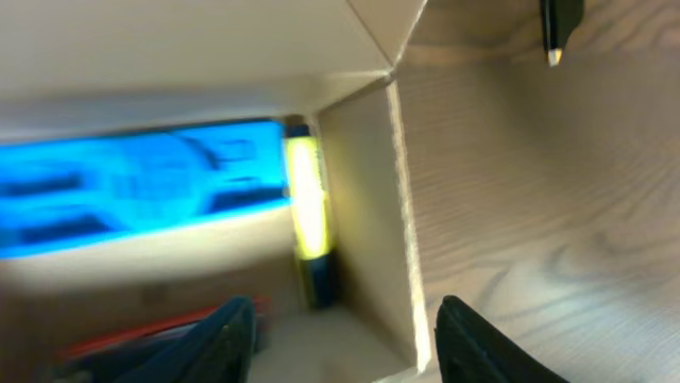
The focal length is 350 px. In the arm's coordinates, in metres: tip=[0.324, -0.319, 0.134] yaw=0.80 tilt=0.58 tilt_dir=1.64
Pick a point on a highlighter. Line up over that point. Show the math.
Highlighter: pixel (308, 193)
Where the gripper would land: (255, 236)
Error right in the image: about 0.029 m
Error up in the image: about 0.029 m
Image right, in the arm's axes = (cos(yaw), sin(yaw)) = (cos(0.80), sin(0.80)) = (0.697, 0.717)
Image up, in the arm's axes = (-sin(yaw), cos(yaw)) = (-0.717, 0.697)
Move = error right * image right + error up * image up = 0.029 * (0.697, 0.717) + 0.029 * (-0.717, 0.697) = (-0.001, 0.041) m
Target = tip + move = (0.324, -0.319) + (-0.001, 0.041) = (0.323, -0.278) m
Distance to move = sqrt((-0.001)^2 + 0.041^2) = 0.041 m
Already lined up (within 0.02 m)? 0.041 >= 0.02, so no
